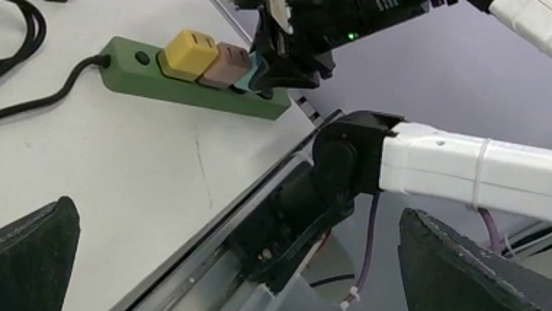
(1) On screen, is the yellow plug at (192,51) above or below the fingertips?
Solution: above
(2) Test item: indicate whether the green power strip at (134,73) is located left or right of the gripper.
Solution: left
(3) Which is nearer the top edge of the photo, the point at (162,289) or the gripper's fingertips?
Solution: the gripper's fingertips
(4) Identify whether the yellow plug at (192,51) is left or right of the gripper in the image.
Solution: left
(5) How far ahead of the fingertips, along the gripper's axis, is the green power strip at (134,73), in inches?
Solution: 12.2 inches
